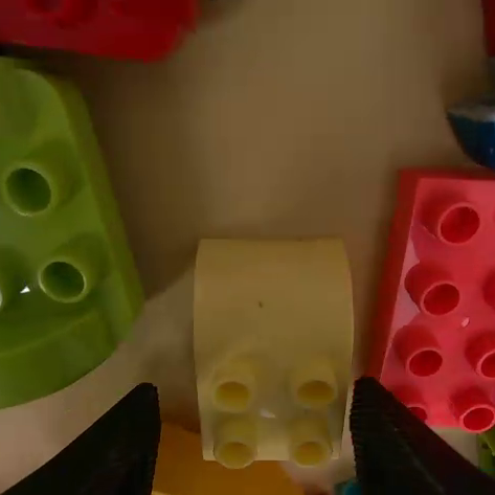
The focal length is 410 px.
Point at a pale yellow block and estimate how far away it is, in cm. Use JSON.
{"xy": [272, 335], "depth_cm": 8.0}
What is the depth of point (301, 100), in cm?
8.3
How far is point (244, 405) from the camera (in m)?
0.08
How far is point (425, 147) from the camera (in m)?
0.09
